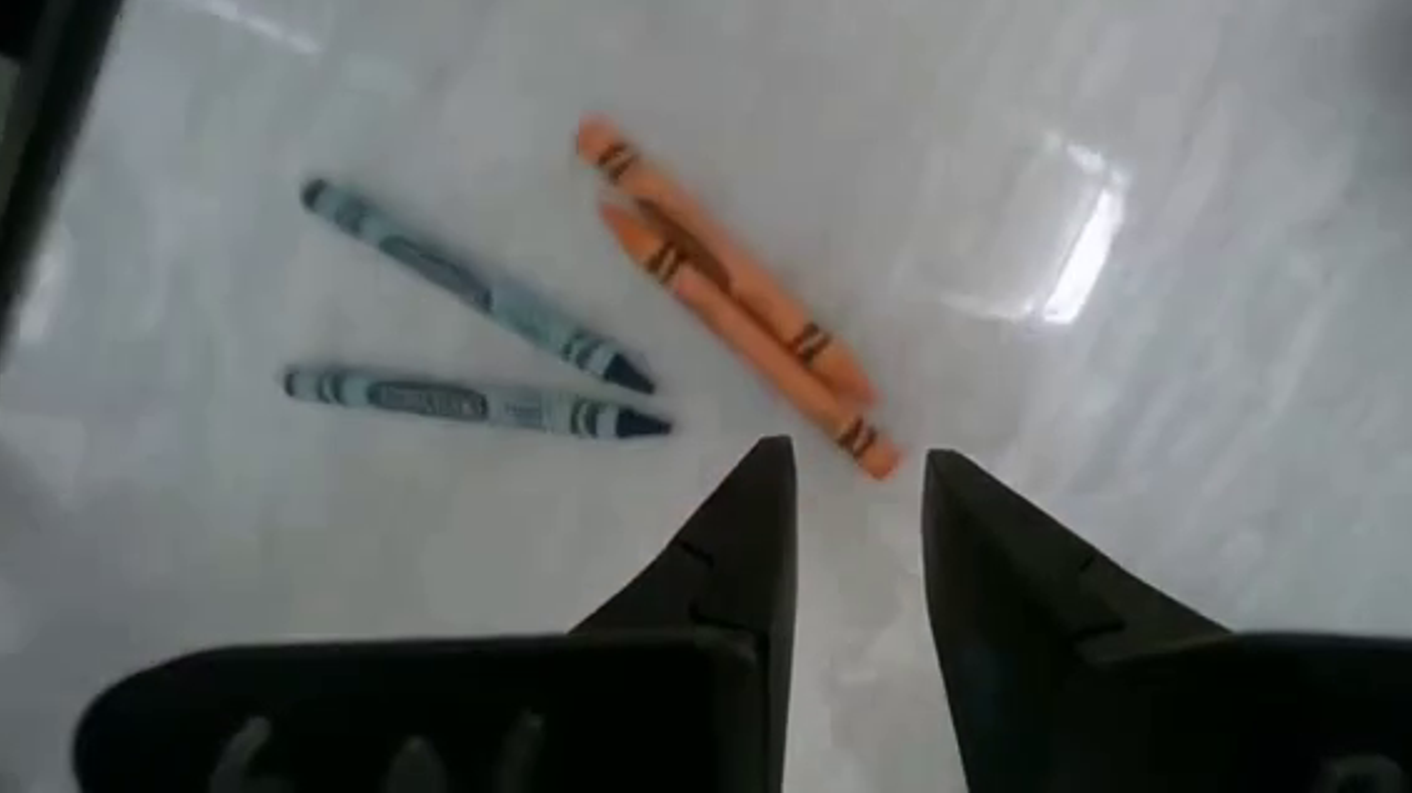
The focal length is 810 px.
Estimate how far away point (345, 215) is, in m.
0.19
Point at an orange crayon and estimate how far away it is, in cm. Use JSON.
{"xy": [632, 170], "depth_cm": 18.4}
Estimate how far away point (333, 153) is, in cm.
18.8
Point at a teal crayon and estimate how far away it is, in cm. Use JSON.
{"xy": [497, 295], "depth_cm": 18.9}
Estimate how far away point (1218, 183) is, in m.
0.19
